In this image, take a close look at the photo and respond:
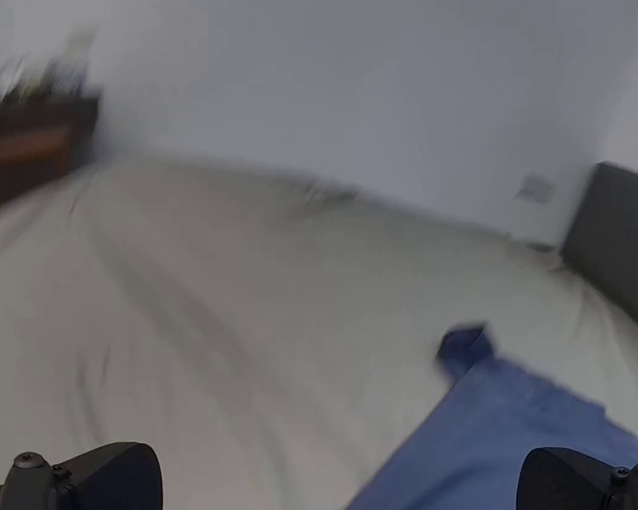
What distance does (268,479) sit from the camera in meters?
0.29

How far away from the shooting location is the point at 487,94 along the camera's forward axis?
1.19m

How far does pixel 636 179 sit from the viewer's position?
37.08 inches

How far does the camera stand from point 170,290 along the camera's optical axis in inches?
20.82

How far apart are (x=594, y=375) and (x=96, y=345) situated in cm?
89.6

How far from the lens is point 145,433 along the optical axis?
0.979ft

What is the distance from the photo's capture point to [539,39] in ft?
3.46

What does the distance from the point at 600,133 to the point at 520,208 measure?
566 mm

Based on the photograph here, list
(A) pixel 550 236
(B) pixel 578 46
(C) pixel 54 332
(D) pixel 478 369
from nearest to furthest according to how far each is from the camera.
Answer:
(C) pixel 54 332, (D) pixel 478 369, (B) pixel 578 46, (A) pixel 550 236

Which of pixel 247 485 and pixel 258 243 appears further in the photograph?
pixel 258 243

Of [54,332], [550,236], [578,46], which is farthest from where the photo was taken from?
[550,236]

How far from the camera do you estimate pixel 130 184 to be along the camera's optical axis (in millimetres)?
934

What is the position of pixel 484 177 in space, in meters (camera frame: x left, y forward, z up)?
(-0.696, 1.332, 0.340)

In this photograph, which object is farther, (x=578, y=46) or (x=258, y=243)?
(x=578, y=46)

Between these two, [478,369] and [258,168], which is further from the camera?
[258,168]

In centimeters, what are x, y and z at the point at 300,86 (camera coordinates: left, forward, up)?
(7.9, 124.5, 65.5)

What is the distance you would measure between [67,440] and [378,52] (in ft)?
4.61

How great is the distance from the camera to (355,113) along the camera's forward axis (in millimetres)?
1275

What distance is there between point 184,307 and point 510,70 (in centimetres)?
143.1

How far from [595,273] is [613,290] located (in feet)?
0.45

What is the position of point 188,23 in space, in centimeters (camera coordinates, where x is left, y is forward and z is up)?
(53.9, 114.7, 94.0)

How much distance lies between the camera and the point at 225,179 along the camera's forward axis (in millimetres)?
1149

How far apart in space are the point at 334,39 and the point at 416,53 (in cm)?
31.5
